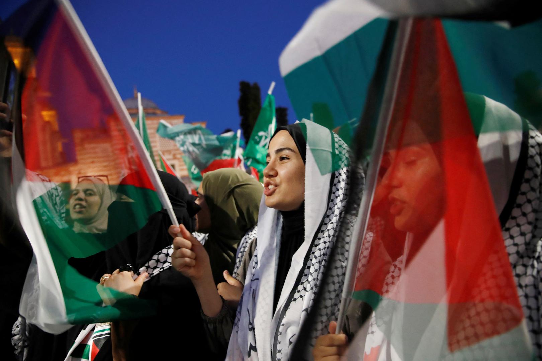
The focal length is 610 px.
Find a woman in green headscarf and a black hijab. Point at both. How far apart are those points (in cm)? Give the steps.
Woman in green headscarf: pixel (226, 215), depth ~ 181.1 cm
Black hijab: pixel (291, 217), depth ~ 142.3 cm
Offset in the image plane ~ 18.2 cm
Depth offset = 181.1 - 142.3 = 38.8 cm
Straight-line distance = sqrt(offset in the image plane**2 + depth offset**2) = sqrt(18.2**2 + 38.8**2) = 42.9 cm
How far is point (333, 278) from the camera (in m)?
1.31
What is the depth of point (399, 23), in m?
1.10
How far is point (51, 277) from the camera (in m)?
1.32
